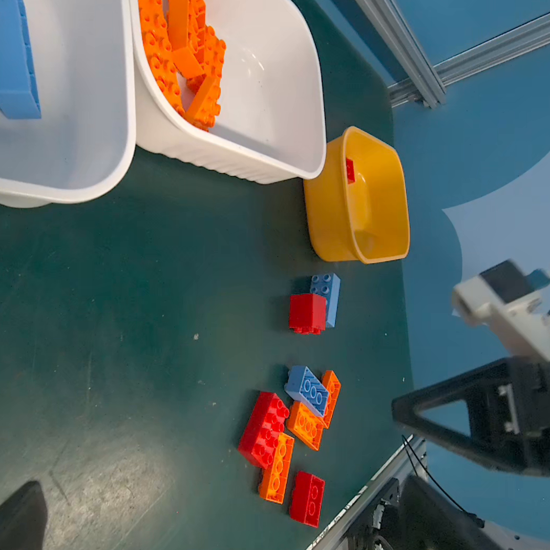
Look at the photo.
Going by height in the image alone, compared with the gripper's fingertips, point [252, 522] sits lower.
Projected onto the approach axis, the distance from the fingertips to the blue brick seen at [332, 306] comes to 31.5cm.
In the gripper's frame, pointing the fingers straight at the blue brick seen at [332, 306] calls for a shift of 13.7cm to the right and 14.0cm down.
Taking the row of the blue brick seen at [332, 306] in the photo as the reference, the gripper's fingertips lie below it.
